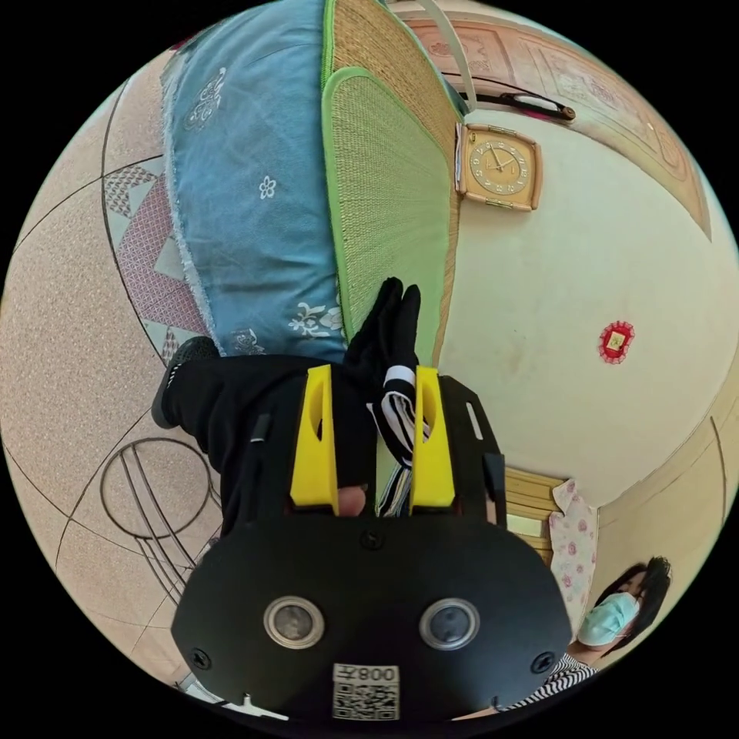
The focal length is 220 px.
Estimate how far from the lens point <338, 265> is.

0.205 m

Estimate how far from the lens point <292, 239> is.

0.194 m

Estimate how far from the lens point <273, 255> is.

0.206 m

